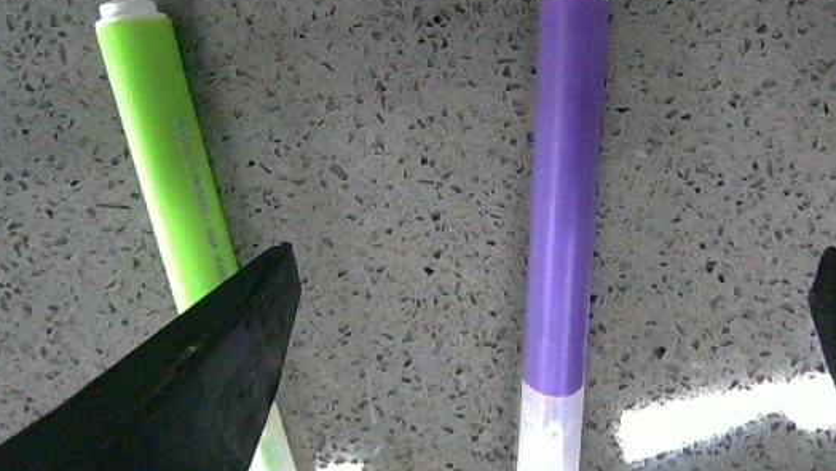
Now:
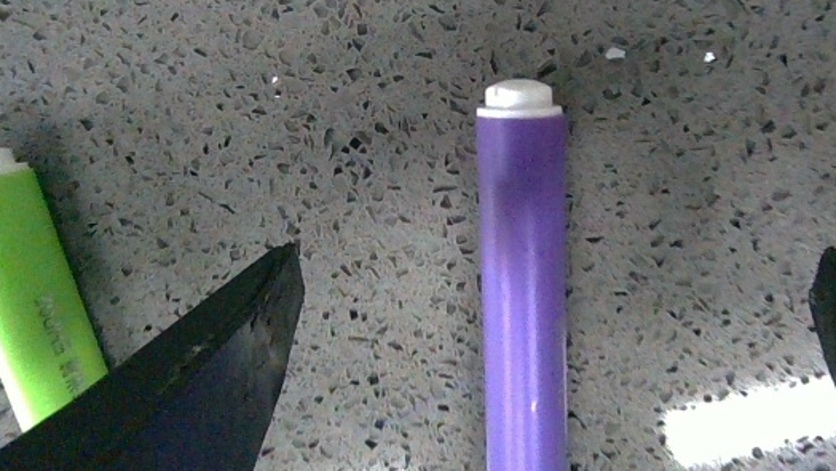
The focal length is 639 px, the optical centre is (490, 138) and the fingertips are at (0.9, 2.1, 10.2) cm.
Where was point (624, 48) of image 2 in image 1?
out of view
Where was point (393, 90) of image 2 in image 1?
out of view
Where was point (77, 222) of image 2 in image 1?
[200, 71]
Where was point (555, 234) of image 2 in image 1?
[594, 99]
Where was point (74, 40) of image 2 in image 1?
out of view
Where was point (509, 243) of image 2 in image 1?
[561, 106]
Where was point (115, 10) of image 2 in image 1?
out of view
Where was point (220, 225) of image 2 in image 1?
[320, 80]
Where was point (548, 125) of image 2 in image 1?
[598, 5]
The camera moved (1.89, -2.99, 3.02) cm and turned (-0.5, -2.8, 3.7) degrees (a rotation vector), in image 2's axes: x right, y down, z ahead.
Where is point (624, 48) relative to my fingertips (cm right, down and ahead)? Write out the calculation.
Same point in image 1: out of view, so can't triangulate
Depth ≈ 11.9 cm
Right of the camera = (x − centre x) × depth / focal length = (624 − 490) × 11.9 / 639 = 2.5 cm
Down from the camera = (y − centre y) × depth / focal length = (48 − 138) × 11.9 / 639 = -1.7 cm
Offset = (right, down, depth) − fingertips = (2.5, -1.7, 11.9) − (0.9, 2.1, 10.2) = (1.6, -3.8, 1.7) cm
Between the fingers? no
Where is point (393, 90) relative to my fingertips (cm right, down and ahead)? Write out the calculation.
Same point in image 1: out of view, so can't triangulate
Depth ≈ 12.1 cm
Right of the camera = (x − centre x) × depth / focal length = (393 − 490) × 12.1 / 639 = -1.8 cm
Down from the camera = (y − centre y) × depth / focal length = (90 − 138) × 12.1 / 639 = -0.9 cm
Offset = (right, down, depth) − fingertips = (-1.8, -0.9, 12.1) − (0.9, 2.1, 10.2) = (-2.7, -3.0, 1.9) cm
Between the fingers? no
